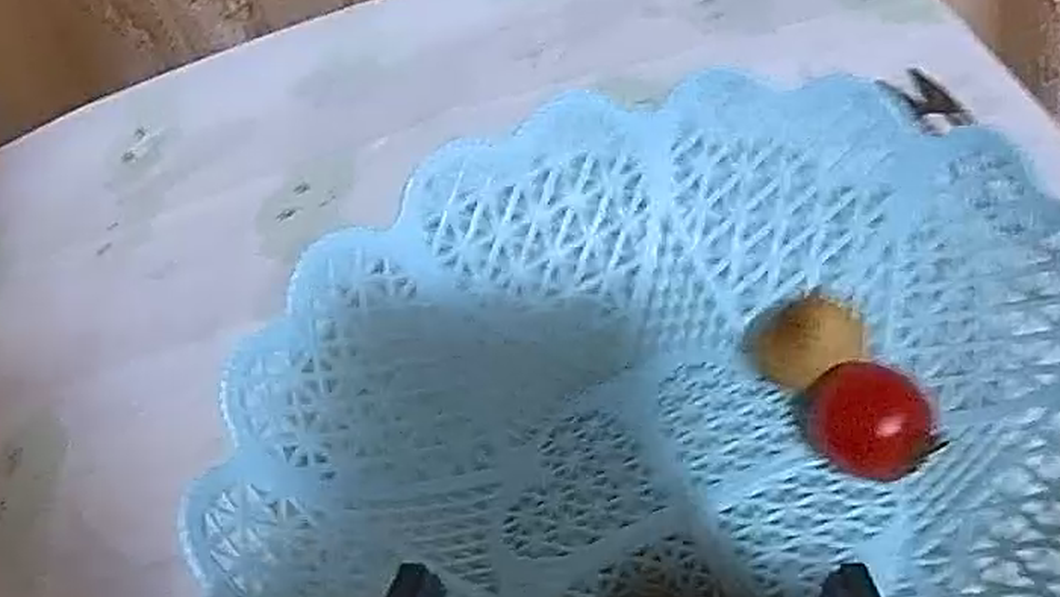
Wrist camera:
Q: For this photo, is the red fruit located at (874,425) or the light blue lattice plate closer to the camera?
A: the red fruit
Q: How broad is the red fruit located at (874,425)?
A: approx. 3.0 centimeters
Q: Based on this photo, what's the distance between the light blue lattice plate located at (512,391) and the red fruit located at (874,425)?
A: approx. 10.2 centimeters
